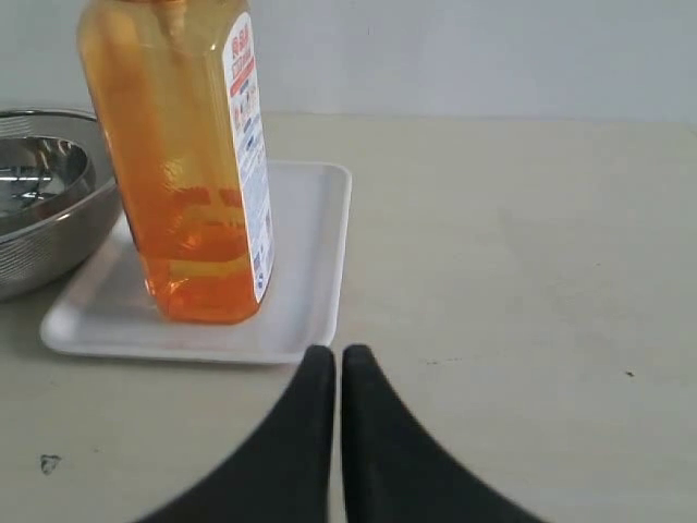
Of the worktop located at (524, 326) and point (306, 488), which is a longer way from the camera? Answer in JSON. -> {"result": "worktop located at (524, 326)"}
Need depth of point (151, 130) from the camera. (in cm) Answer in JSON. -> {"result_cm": 28.1}
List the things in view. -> A bottle of orange liquid, a white tray, metal bowls or strainers, a pale tabletop and the dark gripper fingers are in view.
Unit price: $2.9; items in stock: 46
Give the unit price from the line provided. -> The unit price is $2.9.
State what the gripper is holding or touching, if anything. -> Nothing; the gripper is empty
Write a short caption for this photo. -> Orange bottle on a white tray
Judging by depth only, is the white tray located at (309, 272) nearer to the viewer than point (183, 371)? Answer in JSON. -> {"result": false}
